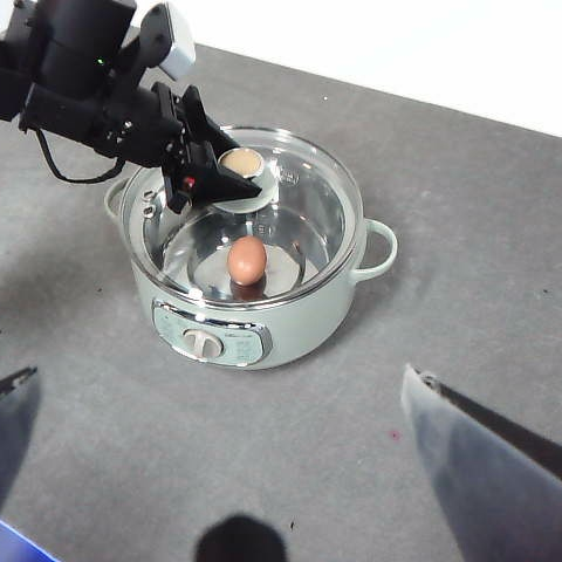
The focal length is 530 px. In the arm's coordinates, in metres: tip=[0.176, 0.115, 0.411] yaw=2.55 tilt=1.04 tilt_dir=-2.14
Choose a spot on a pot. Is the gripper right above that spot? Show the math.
Pot: pixel (319, 316)
Going straight down, the gripper lands: below the image
Error right in the image ≈ 0.074 m
Error up in the image ≈ 0.225 m
Image right, in the arm's axes = (cos(yaw), sin(yaw)) = (cos(2.55), sin(2.55)) = (-0.830, 0.558)
Image up, in the arm's axes = (-sin(yaw), cos(yaw)) = (-0.558, -0.830)
Move = error right × image right + error up × image up = 0.074 × (-0.830, 0.558) + 0.225 × (-0.558, -0.830) = (-0.187, -0.145) m
New position = tip + move = (0.176, 0.115) + (-0.187, -0.145) = (-0.011, -0.030) m
Distance to move = √((-0.187)² + (-0.145)²) = 0.237 m
Lined up (within 0.02 m)? 0.237 ≥ 0.02, so no
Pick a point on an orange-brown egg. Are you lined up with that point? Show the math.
Orange-brown egg: pixel (247, 259)
Going straight down, the gripper lands: below the image
Error right in the image ≈ 0.006 m
Error up in the image ≈ 0.298 m
Image right, in the arm's axes = (cos(yaw), sin(yaw)) = (cos(2.55), sin(2.55)) = (-0.830, 0.558)
Image up, in the arm's axes = (-sin(yaw), cos(yaw)) = (-0.558, -0.830)
Move = error right × image right + error up × image up = 0.006 × (-0.830, 0.558) + 0.298 × (-0.558, -0.830) = (-0.171, -0.244) m
New position = tip + move = (0.176, 0.115) + (-0.171, -0.244) = (0.005, -0.129) m
Distance to move = √((-0.171)² + (-0.244)²) = 0.298 m
Lined up (within 0.02 m)? 0.298 ≥ 0.02, so no
